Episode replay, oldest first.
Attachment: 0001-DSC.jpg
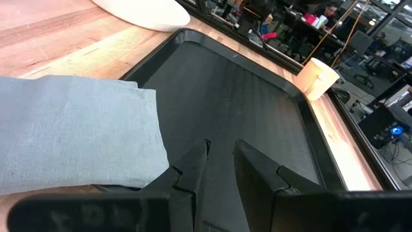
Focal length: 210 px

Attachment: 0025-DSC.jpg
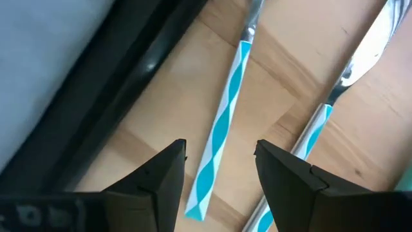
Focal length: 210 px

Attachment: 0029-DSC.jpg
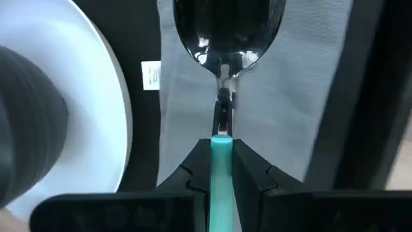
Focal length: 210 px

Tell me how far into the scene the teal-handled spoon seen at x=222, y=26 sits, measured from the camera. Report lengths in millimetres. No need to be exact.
106 millimetres
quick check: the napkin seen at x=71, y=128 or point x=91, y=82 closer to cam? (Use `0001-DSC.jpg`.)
the napkin seen at x=71, y=128
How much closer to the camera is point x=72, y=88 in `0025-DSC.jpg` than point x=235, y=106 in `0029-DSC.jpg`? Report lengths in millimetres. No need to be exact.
37 millimetres
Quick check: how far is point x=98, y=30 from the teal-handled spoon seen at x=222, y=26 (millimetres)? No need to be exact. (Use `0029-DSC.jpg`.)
126 millimetres
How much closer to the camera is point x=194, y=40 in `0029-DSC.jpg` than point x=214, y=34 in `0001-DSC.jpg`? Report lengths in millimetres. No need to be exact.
512 millimetres
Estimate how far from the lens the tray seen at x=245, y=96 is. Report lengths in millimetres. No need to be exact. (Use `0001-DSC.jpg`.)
413 millimetres
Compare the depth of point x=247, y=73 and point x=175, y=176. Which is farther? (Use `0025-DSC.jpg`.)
point x=247, y=73
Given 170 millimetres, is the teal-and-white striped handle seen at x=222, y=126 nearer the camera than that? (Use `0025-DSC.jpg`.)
yes
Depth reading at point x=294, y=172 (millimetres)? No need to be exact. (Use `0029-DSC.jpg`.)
167 millimetres
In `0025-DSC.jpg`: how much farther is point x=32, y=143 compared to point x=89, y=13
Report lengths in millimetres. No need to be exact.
24 millimetres
